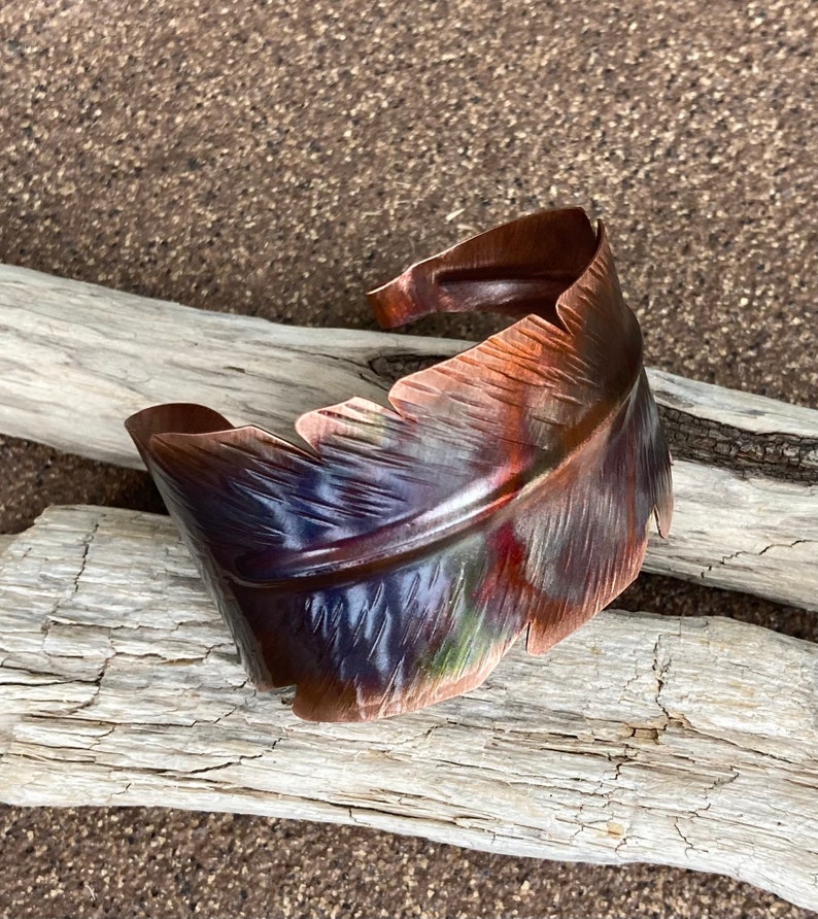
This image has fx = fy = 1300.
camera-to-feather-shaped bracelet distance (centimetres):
15.0
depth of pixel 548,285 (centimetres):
18.6
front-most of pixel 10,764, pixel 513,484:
pixel 513,484
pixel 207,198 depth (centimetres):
20.2
